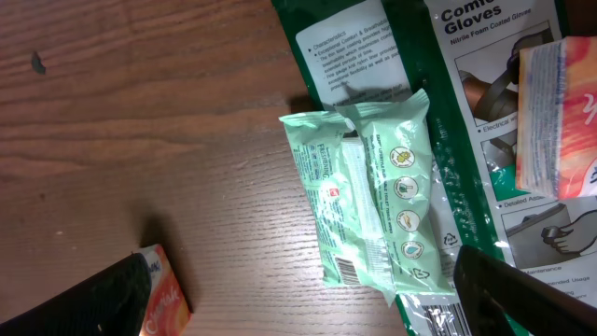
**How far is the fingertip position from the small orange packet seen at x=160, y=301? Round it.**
about 7in

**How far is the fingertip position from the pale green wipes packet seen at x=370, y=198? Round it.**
about 4in

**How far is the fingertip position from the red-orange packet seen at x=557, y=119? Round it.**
about 6in

